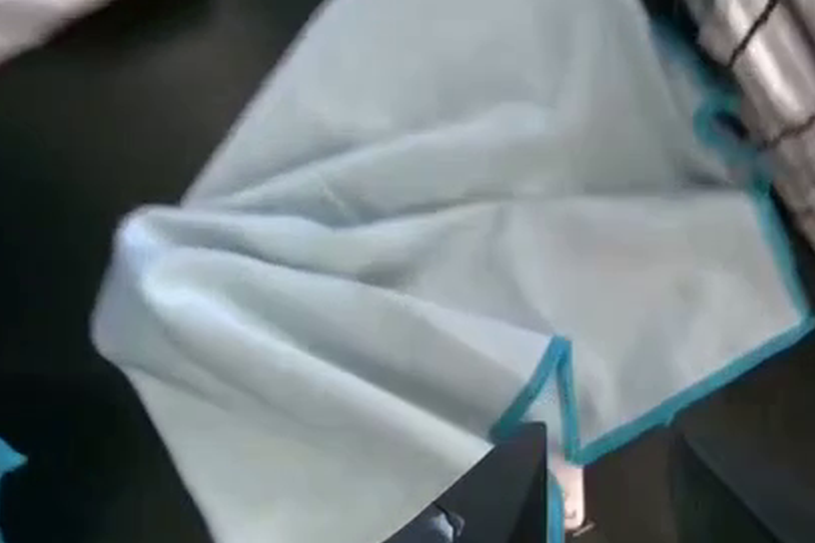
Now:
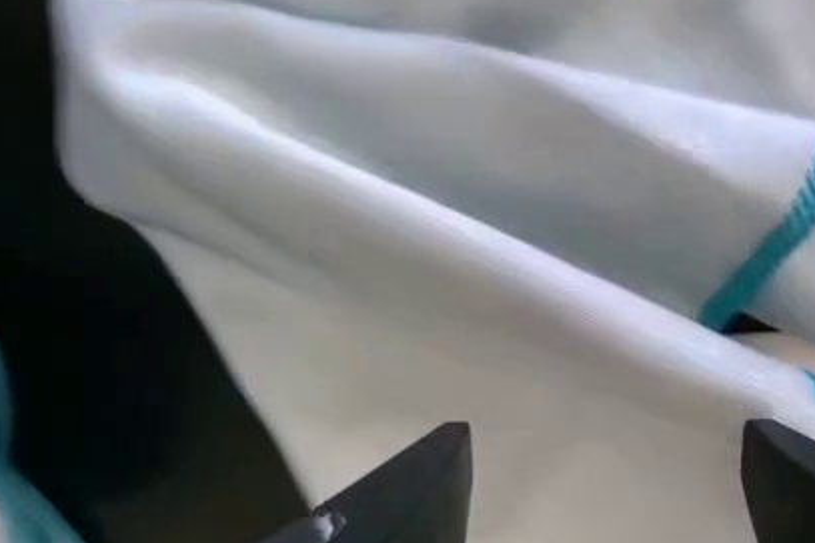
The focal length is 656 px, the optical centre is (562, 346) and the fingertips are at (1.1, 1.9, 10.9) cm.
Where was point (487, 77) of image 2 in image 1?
[370, 302]
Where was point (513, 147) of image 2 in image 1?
[384, 340]
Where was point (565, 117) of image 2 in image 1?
[414, 325]
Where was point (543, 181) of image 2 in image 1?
[402, 355]
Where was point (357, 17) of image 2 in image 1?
[300, 264]
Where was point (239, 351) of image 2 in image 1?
[184, 449]
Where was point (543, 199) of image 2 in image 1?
[401, 364]
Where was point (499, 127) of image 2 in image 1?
[379, 324]
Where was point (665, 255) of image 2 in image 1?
[468, 399]
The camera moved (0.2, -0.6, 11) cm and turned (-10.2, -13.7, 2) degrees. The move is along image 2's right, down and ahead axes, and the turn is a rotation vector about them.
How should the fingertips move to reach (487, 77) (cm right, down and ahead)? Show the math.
Same point in image 1: (370, 302)
Lens distortion: small
Without the rotation = (370, 302) rotated by (10.2, 13.7, -2) degrees = (526, 190)
Disparity in y = 190 - 77 = 113 px
Pixels from centre = 190 - 346 = -156 px
Depth = (focal length * move down - pixels from centre * move ahead) / disparity = (656 * (-0.6) - (-156) * 11) / 113 = (-393.6 - (-1716)) / 113 = 1322.4 / 113 = 11.7 cm
Right of the camera = (x - centre x) * depth / focal length = (487 - 562) * 11.7 / 656 = -1.3 cm
Down from the camera = (y - centre y) * depth / focal length = (77 - 346) * 11.7 / 656 = -4.8 cm
Offset = (right, down, depth) - fingertips = (-1.3, -4.8, 11.7) - (1.1, 1.9, 10.9) = (-2.4, -6.7, 0.8) cm
Between the fingers? no
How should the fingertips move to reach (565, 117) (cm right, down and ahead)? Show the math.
Same point in image 1: (414, 325)
Lens distortion: small
Without the rotation = (414, 325) rotated by (10.2, 13.7, -2) degrees = (570, 210)
Disparity in y = 210 - 117 = 93 px
Pixels from centre = 210 - 346 = -136 px
Depth = (focal length * move down - pixels from centre * move ahead) / disparity = (656 * (-0.6) - (-136) * 11) / 93 = (-393.6 - (-1496)) / 93 = 1102.4 / 93 = 11.9 cm
Right of the camera = (x - centre x) * depth / focal length = (565 - 562) * 11.9 / 656 = 0.1 cm
Down from the camera = (y - centre y) * depth / focal length = (117 - 346) * 11.9 / 656 = -4.2 cm
Offset = (right, down, depth) - fingertips = (0.1, -4.2, 11.9) - (1.1, 1.9, 10.9) = (-1.0, -6.1, 1.0) cm
Between the fingers? no
